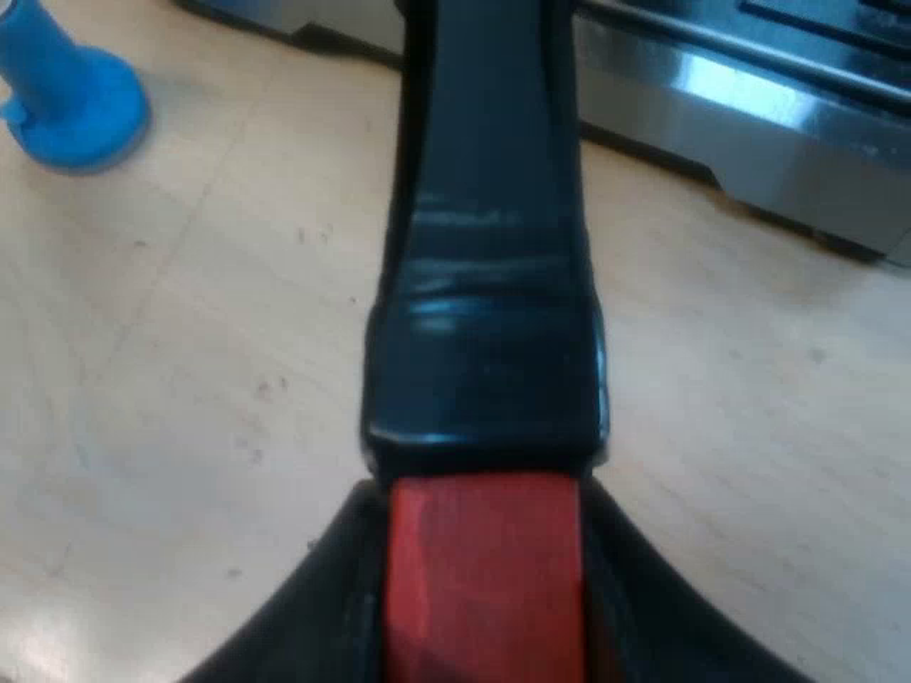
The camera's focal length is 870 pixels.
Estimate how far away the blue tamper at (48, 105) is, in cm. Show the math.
Physical size ≈ 4.7 cm
Opposite edges: (20, 145), (90, 47)
Apparent size = √((90 − 20)² + (145 − 47)²) = 120 px
Depth = focal length × physical size / apparent size = 870 × 4.7 / 120 = 34.1 cm
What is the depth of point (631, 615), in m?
0.077
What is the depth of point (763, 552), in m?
0.283
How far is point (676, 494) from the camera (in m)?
0.291
